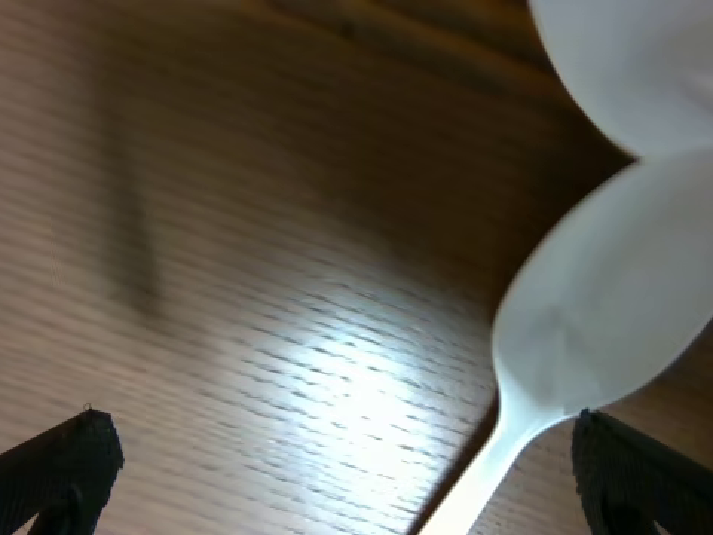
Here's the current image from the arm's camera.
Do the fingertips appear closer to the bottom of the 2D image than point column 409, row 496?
No.

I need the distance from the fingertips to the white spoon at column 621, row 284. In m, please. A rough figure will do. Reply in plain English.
0.07 m from the fingertips.

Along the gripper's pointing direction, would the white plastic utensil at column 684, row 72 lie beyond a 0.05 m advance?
no

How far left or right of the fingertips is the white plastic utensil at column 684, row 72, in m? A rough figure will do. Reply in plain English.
That's 0.07 m to the right.

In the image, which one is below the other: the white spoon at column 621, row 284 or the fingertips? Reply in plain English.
In the image, the fingertips are below the white spoon at column 621, row 284.

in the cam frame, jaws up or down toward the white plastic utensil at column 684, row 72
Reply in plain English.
Up, as the camera sees it.

